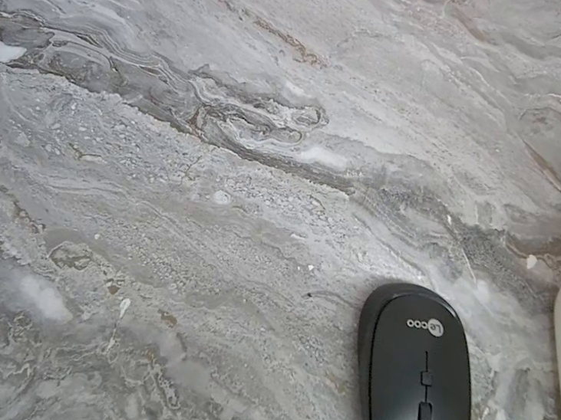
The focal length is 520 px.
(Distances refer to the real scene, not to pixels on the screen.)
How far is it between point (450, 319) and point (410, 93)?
0.196m

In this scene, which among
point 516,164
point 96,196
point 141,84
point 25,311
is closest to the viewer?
point 25,311

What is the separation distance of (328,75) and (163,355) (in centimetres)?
23.7

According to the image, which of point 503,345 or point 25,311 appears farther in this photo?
point 503,345

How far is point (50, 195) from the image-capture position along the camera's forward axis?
0.307 meters

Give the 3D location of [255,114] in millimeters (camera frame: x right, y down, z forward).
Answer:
(-17, -64, 369)

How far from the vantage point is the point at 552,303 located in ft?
1.084

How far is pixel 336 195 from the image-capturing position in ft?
1.130

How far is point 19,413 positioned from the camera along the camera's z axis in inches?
9.66

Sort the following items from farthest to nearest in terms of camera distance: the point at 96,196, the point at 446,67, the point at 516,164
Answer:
1. the point at 446,67
2. the point at 516,164
3. the point at 96,196

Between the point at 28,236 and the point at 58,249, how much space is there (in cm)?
1.8

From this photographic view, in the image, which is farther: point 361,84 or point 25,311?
point 361,84

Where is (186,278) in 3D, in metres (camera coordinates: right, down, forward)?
(-0.052, 0.036, 0.294)

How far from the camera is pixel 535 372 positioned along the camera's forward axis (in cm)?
30.2

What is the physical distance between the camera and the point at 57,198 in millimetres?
306

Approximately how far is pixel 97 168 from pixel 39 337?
101 millimetres

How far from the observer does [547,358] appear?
1.012 feet

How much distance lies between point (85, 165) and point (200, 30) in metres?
0.146

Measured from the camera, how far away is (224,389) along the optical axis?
0.875 feet

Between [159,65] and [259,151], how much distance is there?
9.9 cm

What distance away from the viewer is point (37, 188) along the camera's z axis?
1.009 feet

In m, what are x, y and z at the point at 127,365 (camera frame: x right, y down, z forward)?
(-0.075, 0.072, 0.264)

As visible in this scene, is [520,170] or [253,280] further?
[520,170]
